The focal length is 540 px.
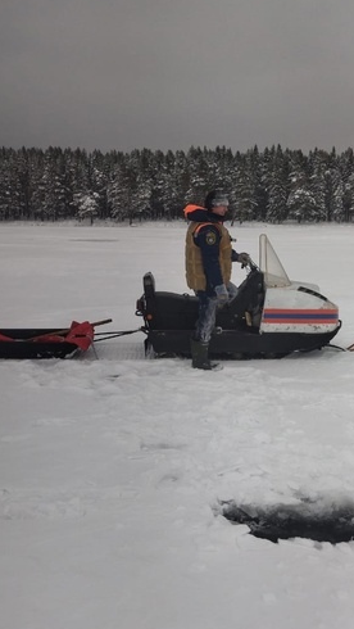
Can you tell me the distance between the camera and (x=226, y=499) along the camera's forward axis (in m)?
2.97

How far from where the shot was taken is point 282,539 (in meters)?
2.64

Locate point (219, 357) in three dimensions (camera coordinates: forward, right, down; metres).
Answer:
(5.95, 0.48, 0.48)

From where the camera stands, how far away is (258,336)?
19.0 ft

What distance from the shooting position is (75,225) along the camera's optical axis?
74.0 metres

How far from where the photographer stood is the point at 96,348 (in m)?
6.39

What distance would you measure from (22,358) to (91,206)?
7101cm

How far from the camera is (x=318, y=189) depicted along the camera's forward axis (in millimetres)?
72238

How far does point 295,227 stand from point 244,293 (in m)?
56.2

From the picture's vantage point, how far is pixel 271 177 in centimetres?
7606

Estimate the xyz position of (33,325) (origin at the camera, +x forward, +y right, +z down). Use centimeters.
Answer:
(768, -203, 16)

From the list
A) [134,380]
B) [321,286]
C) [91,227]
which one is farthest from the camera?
[91,227]

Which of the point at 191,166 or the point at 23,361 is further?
the point at 191,166

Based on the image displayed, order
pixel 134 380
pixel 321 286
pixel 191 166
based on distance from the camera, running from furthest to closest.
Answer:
pixel 191 166 > pixel 321 286 > pixel 134 380

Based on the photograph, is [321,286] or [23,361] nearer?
[23,361]

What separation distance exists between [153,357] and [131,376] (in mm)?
787

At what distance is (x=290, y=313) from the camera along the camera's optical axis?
5.72 meters

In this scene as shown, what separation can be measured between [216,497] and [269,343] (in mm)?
3015

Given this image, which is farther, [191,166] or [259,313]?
[191,166]

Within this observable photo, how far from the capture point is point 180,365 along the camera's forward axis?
18.5 feet

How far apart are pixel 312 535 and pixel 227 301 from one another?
311 cm

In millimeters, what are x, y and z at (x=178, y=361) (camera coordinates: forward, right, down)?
(5803, 21, 507)

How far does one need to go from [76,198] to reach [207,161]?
65.0ft
